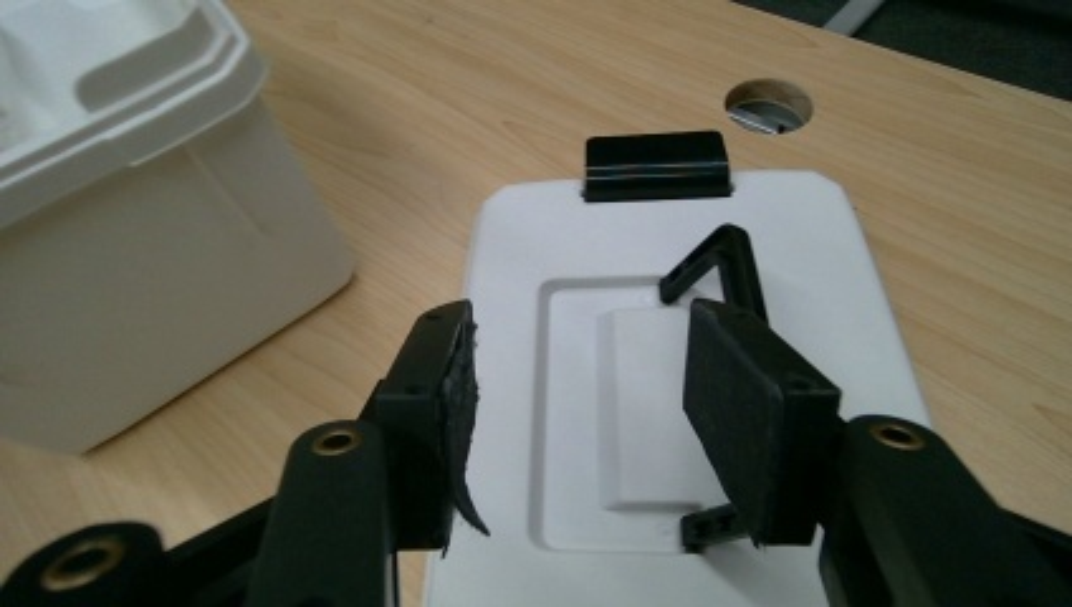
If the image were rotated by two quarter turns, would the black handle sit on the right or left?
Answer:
left
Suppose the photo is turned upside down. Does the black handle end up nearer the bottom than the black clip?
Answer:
no
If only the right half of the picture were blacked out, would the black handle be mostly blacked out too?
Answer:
yes
